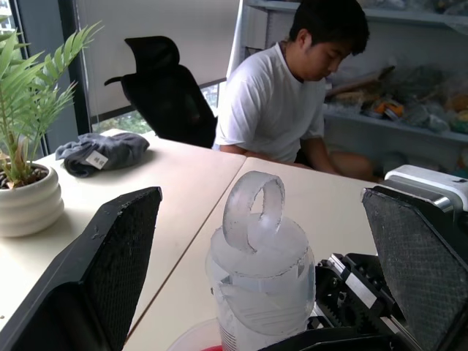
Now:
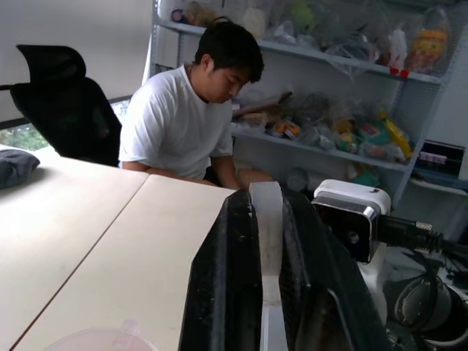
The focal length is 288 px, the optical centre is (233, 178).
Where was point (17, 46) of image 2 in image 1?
[125, 40]
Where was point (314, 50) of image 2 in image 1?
[428, 12]
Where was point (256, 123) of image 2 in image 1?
[351, 104]
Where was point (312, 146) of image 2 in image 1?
[419, 128]
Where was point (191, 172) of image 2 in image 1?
[283, 155]
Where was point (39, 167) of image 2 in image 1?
[148, 148]
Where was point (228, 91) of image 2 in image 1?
[327, 66]
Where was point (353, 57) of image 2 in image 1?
out of view
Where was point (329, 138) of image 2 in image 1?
[441, 118]
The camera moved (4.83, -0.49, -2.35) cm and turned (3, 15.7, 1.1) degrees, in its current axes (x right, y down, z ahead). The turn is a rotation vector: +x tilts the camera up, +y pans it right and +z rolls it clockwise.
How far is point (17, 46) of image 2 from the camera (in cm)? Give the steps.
Same point in image 1: (125, 40)
Lens distortion: too large to triangulate
Estimated depth ≈ 91.0 cm
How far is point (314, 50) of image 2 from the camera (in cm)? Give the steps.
Same point in image 1: (428, 12)
Lens distortion: too large to triangulate
Estimated depth ≈ 139.0 cm
